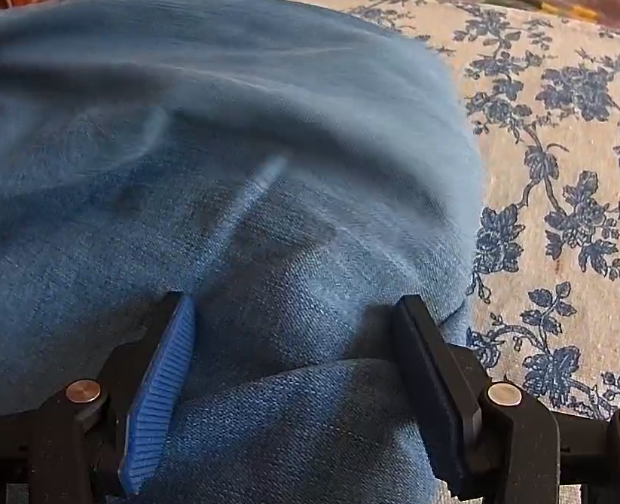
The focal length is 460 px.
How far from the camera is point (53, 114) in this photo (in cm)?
14.4

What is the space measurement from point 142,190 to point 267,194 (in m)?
0.040

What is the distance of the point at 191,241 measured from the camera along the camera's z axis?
0.406ft

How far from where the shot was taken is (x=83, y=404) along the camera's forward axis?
0.074 metres

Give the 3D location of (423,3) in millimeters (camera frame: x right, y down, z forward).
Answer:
(93, -196, 325)

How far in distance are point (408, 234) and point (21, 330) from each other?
11.8 centimetres

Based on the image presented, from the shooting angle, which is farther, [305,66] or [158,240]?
[305,66]

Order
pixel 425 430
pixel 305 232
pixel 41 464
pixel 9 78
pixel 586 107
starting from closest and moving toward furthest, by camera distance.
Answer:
1. pixel 41 464
2. pixel 425 430
3. pixel 305 232
4. pixel 9 78
5. pixel 586 107

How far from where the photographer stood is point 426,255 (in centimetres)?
12.8

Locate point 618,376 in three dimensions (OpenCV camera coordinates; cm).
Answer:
(10.0, 4.4, 12.3)

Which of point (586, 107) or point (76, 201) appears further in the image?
point (586, 107)

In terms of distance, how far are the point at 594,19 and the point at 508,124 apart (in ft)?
3.387

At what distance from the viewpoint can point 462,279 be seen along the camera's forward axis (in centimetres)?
13.2

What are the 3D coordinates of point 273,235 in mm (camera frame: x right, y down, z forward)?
(-10, -4, 122)

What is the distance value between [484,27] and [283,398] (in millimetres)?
298

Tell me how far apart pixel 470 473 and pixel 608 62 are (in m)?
0.293

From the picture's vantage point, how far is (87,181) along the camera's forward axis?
0.439ft

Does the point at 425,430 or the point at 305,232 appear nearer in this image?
the point at 425,430

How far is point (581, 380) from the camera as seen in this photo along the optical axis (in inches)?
4.93

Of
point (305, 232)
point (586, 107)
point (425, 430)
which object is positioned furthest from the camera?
point (586, 107)

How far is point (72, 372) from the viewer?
0.112m

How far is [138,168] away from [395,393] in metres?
0.100

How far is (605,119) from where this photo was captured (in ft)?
0.679
